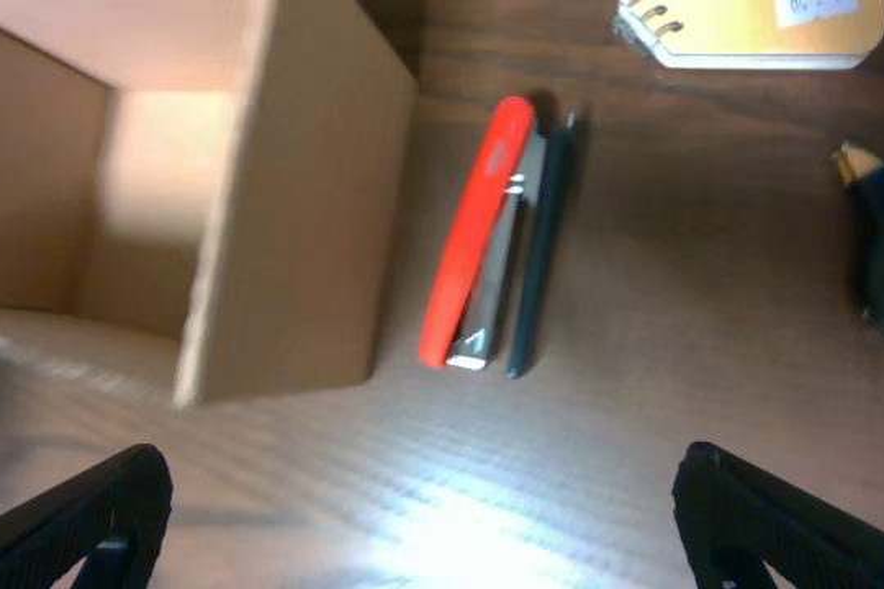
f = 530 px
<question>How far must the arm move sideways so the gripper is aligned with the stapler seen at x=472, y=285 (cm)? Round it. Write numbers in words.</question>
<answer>right two centimetres</answer>
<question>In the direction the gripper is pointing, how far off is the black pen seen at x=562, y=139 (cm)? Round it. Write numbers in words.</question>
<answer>thirteen centimetres</answer>
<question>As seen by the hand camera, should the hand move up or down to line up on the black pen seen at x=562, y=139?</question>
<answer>up</answer>
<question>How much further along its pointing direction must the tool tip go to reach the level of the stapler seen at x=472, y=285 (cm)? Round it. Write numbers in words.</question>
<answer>eleven centimetres</answer>
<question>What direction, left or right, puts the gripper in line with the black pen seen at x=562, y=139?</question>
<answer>right</answer>
